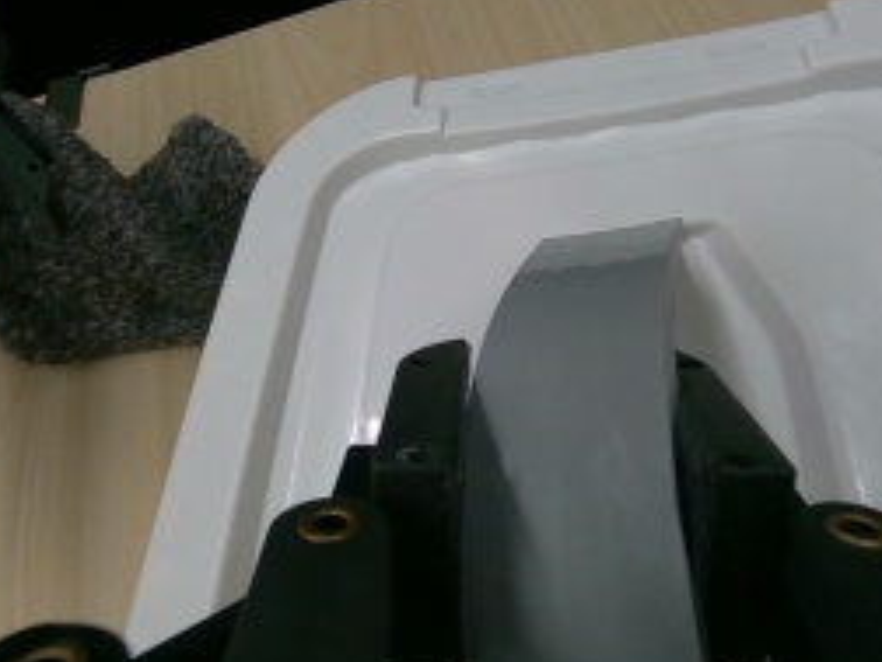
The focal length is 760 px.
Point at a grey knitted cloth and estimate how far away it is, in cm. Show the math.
Position in the image: (99, 288)
Endpoints: (68, 359), (92, 147)
Span in pixels = √((92 − 68)² + (359 − 147)²) = 213 px
True span ≈ 9.0 cm
Distance = focal length × true span / span in pixels = 760 × 9.0 / 213 = 32.1 cm
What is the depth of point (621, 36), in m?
0.383
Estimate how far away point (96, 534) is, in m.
0.290
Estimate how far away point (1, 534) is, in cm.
29.7
